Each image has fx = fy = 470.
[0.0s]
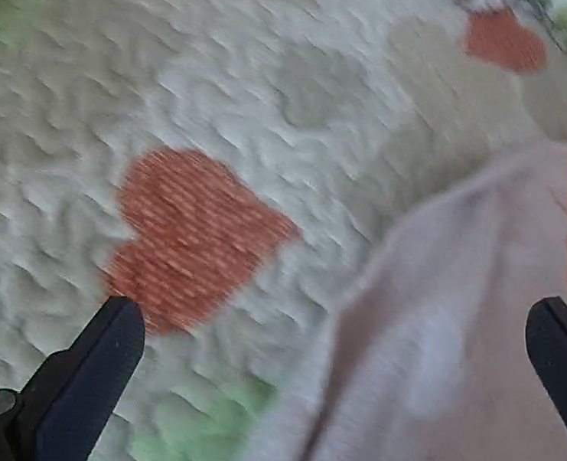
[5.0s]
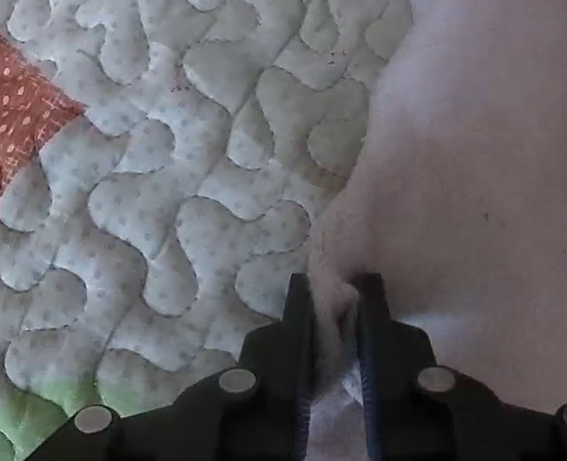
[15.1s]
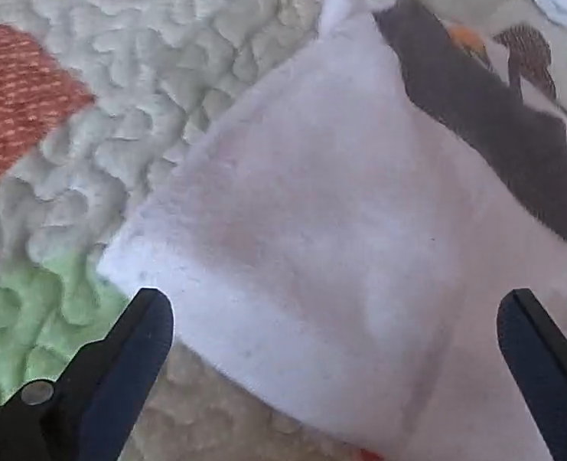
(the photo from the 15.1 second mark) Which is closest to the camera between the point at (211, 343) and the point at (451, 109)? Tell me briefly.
Looks like the point at (211, 343).
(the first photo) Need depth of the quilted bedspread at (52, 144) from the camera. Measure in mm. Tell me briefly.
205 millimetres or so.
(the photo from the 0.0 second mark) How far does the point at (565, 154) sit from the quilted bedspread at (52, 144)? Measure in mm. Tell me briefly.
Approximately 349 millimetres.
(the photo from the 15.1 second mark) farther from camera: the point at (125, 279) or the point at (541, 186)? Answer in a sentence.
The point at (541, 186) is more distant.
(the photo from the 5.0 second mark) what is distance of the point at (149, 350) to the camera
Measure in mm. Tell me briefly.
Depth: 114 millimetres.
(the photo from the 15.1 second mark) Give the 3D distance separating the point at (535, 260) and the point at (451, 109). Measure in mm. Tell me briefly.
Best guess: 94 millimetres.
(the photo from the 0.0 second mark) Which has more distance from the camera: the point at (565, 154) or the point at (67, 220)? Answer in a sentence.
The point at (565, 154) sits farther back.
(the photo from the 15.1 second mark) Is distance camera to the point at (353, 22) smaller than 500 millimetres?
yes
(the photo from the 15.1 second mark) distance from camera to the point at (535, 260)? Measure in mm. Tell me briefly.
About 224 millimetres from the camera.
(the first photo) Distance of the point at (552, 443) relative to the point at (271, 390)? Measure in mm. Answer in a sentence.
It's about 169 millimetres.
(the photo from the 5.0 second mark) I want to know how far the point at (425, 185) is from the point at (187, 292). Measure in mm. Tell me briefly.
Roughly 72 millimetres in a straight line.
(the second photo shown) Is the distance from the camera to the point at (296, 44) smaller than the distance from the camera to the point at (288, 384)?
no
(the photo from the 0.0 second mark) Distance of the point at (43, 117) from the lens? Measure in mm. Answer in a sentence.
The depth is 208 millimetres.
